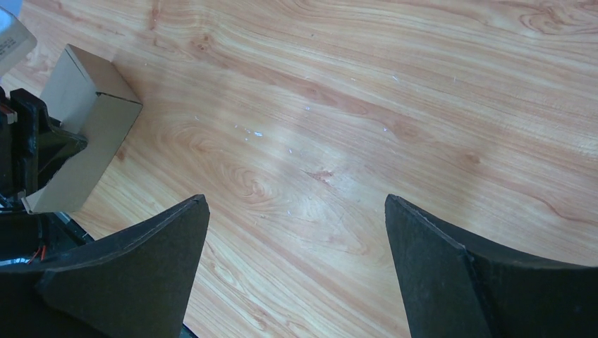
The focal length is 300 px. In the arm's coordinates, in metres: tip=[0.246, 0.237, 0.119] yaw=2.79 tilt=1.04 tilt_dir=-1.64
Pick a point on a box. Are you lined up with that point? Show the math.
Box: at (90, 98)
Where the gripper would land if it went straight down: (345, 201)
Offset right in the picture ≈ -0.249 m
Offset up in the picture ≈ 0.105 m
Picture right, in the arm's axes = (cos(yaw), sin(yaw)) = (cos(2.79), sin(2.79)) = (-0.939, 0.344)
Picture up, in the arm's axes = (-sin(yaw), cos(yaw)) = (-0.344, -0.939)
Move = offset right × picture right + offset up × picture up = -0.249 × (-0.939, 0.344) + 0.105 × (-0.344, -0.939) = (0.198, -0.184) m
Target = tip + move = (0.246, 0.237) + (0.198, -0.184) = (0.444, 0.053) m
Length of the move = √(0.198² + (-0.184)²) = 0.270 m
Lined up (within 0.02 m)? 0.270 ≥ 0.02, so no
